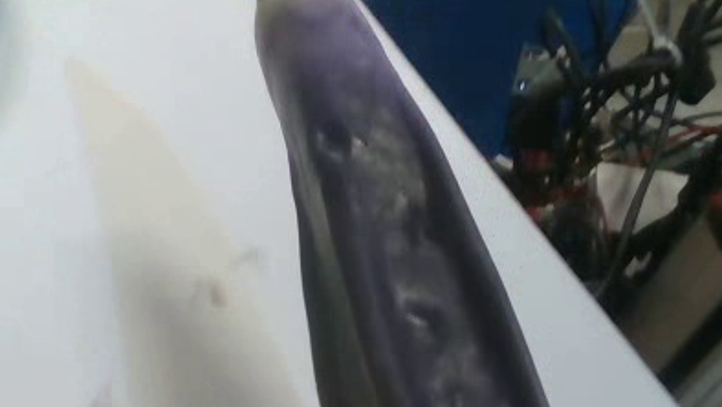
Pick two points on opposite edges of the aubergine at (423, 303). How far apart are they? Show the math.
True size ≈ 3.6 cm
Edges: (311, 332), (502, 284)
Size in the image = sqrt((502 - 311)^2 + (332 - 284)^2) = 197 px
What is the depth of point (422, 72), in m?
1.03
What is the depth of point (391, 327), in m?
0.19
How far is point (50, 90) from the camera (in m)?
0.36
